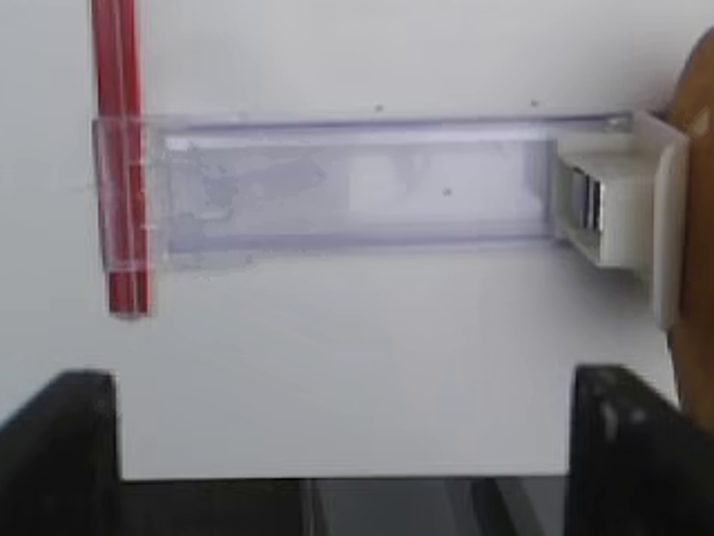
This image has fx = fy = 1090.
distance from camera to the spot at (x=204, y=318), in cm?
28.7
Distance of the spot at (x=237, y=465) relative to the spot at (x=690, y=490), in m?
0.223
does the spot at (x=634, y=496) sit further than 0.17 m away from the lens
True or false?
False
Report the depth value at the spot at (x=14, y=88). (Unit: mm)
266
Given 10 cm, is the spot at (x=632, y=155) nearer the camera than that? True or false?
False
